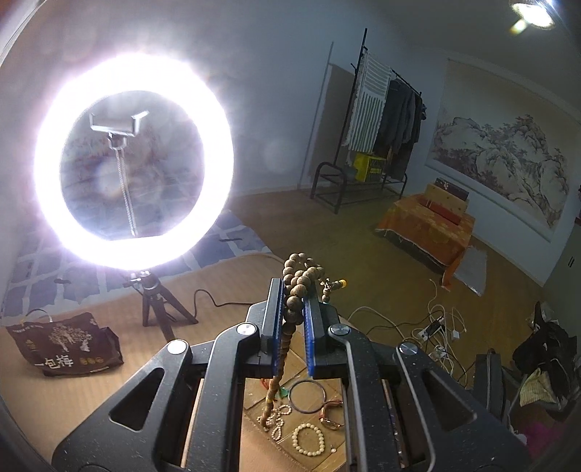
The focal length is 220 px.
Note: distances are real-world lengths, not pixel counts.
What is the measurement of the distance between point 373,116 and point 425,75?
1.700 meters

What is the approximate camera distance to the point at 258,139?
168.4 centimetres

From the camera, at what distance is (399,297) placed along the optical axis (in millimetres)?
1079

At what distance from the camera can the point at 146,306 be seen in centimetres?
32.8

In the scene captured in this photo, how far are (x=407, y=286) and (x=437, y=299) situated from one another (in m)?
0.228

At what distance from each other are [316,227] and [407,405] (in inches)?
61.87

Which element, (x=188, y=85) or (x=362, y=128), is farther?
(x=362, y=128)

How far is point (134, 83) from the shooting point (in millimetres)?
139

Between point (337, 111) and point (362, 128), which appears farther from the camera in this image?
point (337, 111)

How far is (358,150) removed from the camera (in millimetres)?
1878

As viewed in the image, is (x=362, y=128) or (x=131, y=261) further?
(x=362, y=128)

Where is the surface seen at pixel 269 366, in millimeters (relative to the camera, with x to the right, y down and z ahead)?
(-7, 46, 65)

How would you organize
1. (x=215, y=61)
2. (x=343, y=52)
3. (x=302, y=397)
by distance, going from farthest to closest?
(x=343, y=52), (x=215, y=61), (x=302, y=397)

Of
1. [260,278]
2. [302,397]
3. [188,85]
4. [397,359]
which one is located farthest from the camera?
[260,278]

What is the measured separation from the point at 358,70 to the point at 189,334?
77.52 inches

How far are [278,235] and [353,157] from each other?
4.606 feet

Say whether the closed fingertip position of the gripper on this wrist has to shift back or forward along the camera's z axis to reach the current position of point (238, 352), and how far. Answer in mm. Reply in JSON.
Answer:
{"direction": "back", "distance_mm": 64}

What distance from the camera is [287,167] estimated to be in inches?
79.22

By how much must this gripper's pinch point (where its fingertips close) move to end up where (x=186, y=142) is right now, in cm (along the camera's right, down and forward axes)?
(-11.3, -12.9, 8.0)

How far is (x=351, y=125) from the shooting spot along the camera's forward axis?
1.662m

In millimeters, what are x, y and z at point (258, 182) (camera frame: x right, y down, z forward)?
(-285, -410, 1898)

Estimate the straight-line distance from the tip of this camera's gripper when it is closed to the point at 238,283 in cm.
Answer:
45.8

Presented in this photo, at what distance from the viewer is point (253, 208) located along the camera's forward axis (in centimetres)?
168.4

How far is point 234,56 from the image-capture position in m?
1.166

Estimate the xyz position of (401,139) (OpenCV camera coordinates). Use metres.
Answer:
(1.069, -0.868, 1.862)

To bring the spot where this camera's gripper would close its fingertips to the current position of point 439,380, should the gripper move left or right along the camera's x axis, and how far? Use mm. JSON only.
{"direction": "right", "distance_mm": 47}

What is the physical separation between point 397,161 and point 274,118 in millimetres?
1424
